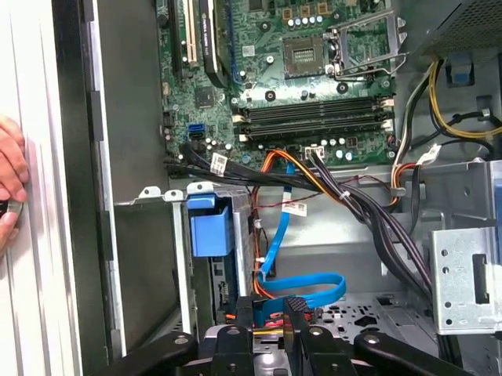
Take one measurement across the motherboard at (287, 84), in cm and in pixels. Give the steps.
Actual size ≈ 24.6 cm
Edges: (162, 84), (393, 84)
Apparent size = 393 - 162 = 231 px
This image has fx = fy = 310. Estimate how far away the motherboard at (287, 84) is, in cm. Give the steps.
Distance = focal length × actual size / apparent size = 310 × 24.6 / 231 = 33.0 cm
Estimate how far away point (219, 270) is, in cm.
20.6
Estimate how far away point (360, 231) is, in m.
0.342
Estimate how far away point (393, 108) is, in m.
0.321
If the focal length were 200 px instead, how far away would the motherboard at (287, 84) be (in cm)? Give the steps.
Distance = focal length × actual size / apparent size = 200 × 24.6 / 231 = 21.3 cm
